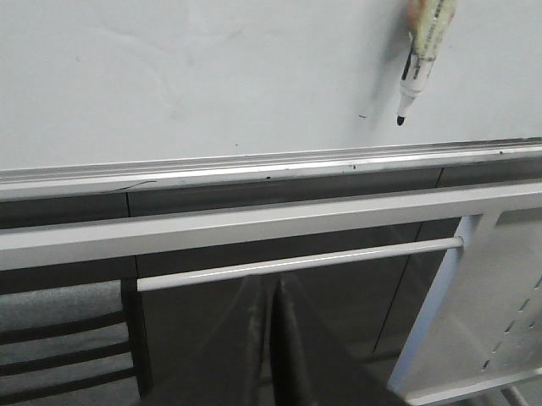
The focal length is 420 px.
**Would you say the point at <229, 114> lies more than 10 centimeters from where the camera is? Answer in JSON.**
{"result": true}

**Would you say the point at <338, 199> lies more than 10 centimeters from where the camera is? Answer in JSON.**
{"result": true}

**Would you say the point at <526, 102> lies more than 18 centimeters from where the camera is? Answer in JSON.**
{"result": true}

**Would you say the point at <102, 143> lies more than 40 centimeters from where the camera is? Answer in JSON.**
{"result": false}

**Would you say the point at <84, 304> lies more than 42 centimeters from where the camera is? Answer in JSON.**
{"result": false}

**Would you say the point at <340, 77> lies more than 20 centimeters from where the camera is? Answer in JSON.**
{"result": true}

